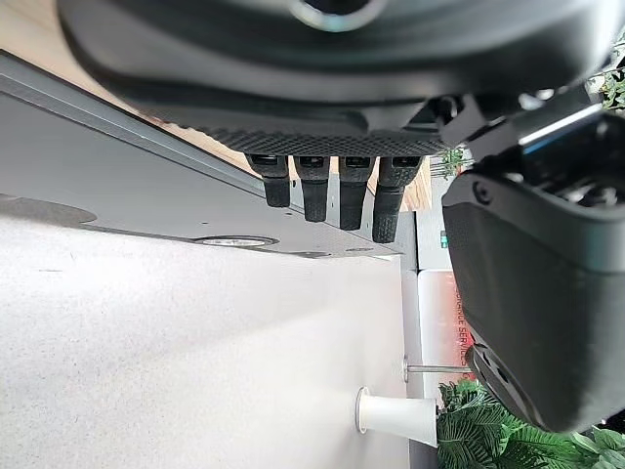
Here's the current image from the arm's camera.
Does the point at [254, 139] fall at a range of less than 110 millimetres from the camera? Yes.
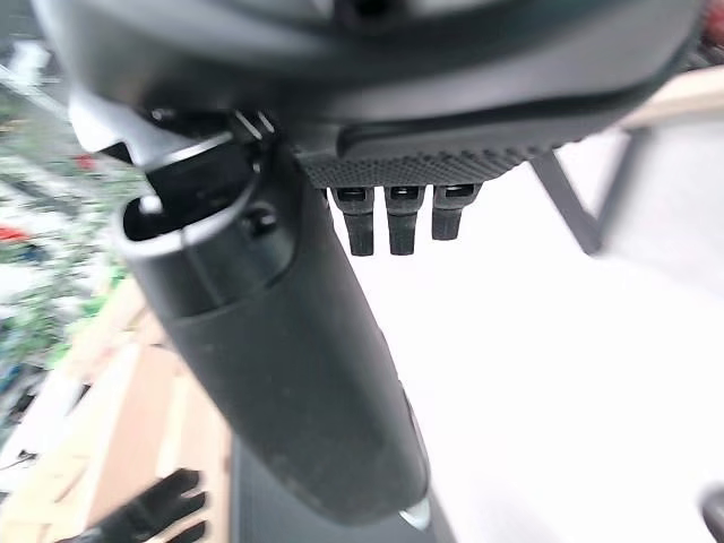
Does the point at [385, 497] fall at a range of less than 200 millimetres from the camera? Yes.
